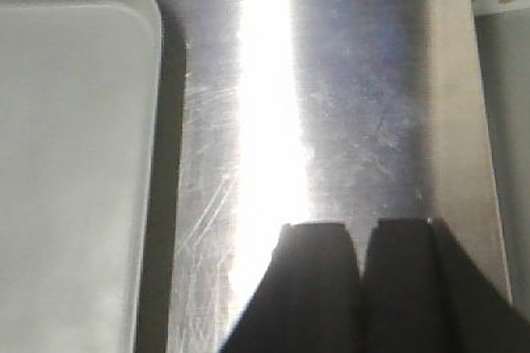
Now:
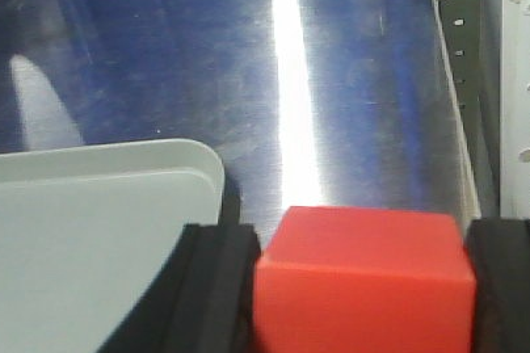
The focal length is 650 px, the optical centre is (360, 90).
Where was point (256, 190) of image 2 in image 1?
[205, 36]
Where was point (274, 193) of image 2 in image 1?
[230, 41]
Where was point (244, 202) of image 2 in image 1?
[191, 51]
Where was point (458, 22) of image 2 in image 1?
out of view
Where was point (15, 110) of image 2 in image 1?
out of view
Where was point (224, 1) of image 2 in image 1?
out of view
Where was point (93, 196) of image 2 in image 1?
out of view
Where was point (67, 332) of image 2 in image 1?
out of view
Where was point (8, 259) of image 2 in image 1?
out of view
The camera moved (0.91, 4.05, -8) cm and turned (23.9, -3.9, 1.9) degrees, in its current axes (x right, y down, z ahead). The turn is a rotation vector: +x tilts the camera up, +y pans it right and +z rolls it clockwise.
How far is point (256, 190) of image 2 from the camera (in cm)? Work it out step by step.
In image 1: (205, 36)
Lens distortion: small
Without the rotation = (205, 36) rotated by (-23.9, 3.9, -1.9) degrees = (247, 319)
Shift in y = 319 - 190 = 129 px
Pixels from centre = 319 - 90 = 229 px
Depth = (focal length · move down - pixels from centre · move ahead) / shift = (650 · 4.05 - 229 · (-8)) / 129 = (2632.5 - (-1832)) / 129 = 4464.5 / 129 = 34.6 cm
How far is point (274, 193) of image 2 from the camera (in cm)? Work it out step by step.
In image 1: (230, 41)
Lens distortion: small
Without the rotation = (230, 41) rotated by (-23.9, 3.9, -1.9) degrees = (273, 324)
Shift in y = 324 - 193 = 131 px
Pixels from centre = 324 - 90 = 234 px
Depth = (focal length · move down - pixels from centre · move ahead) / shift = (650 · 4.05 - 234 · (-8)) / 131 = (2632.5 - (-1872)) / 131 = 4504.5 / 131 = 34.4 cm
